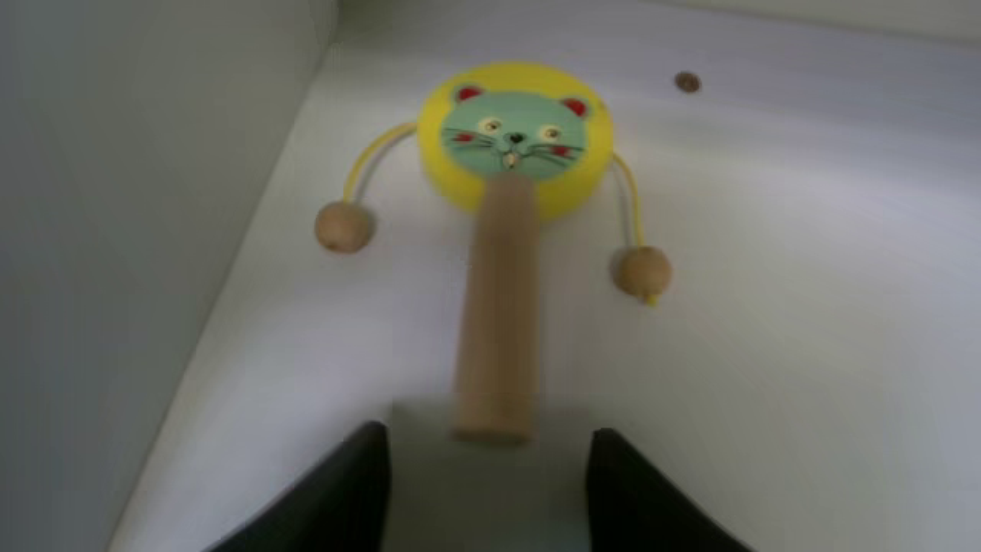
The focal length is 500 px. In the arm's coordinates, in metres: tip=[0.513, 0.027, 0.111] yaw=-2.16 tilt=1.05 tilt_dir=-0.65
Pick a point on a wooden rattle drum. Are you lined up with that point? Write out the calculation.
Wooden rattle drum: at (515, 128)
Spot straight below the gripper: (488, 446)
Offset right in the picture ≈ 0.005 m
Offset up in the picture ≈ 0.096 m
Picture right, in the arm's axes = (cos(yaw), sin(yaw)) = (cos(-2.16), sin(-2.16)) = (-0.556, -0.831)
Picture up, in the arm's axes = (-sin(yaw), cos(yaw)) = (0.831, -0.556)
Move = offset right * picture right + offset up * picture up = 0.005 * (-0.556, -0.831) + 0.096 * (0.831, -0.556) = (0.077, -0.058) m
Goal = tip + move = (0.513, 0.027) + (0.077, -0.058) = (0.590, -0.031) m
Length of the move = sqrt(0.077^2 + (-0.058)^2) = 0.096 m
Lined up (within 0.02 m)? 0.096 >= 0.02, so no
